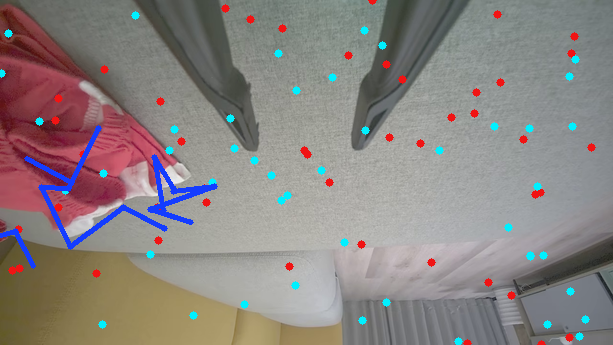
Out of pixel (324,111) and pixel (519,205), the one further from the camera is pixel (519,205).
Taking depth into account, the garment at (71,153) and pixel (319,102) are 166 mm apart.
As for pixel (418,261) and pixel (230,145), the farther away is pixel (418,261).
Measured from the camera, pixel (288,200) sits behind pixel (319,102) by 88 mm.
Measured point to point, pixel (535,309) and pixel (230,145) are 2971 mm apart.
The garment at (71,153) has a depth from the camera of 146 mm.
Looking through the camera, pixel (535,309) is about 1901 mm away.
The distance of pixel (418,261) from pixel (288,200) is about 1832 mm.
